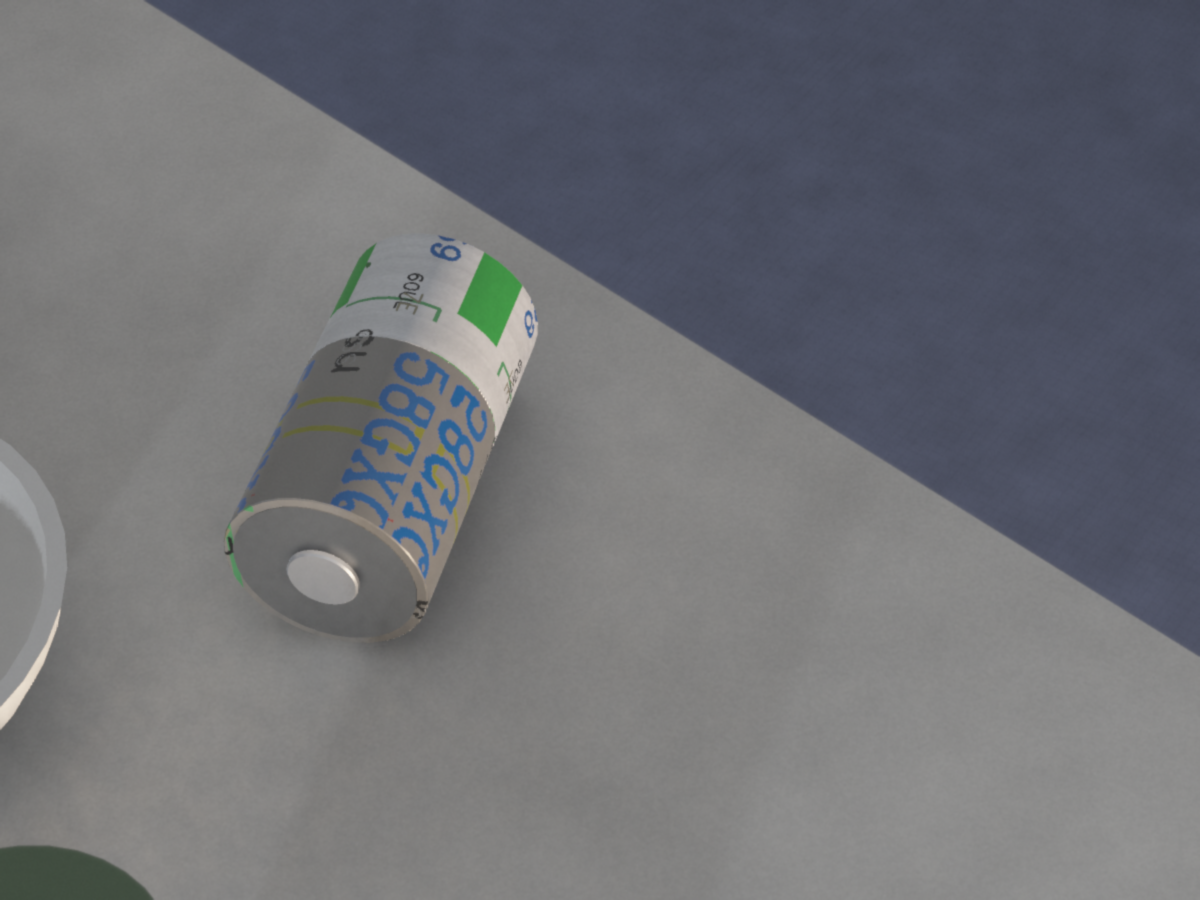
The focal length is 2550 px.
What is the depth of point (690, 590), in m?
0.41
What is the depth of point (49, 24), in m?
0.52
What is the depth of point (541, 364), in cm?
44.4
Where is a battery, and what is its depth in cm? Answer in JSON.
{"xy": [384, 440], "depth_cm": 38.9}
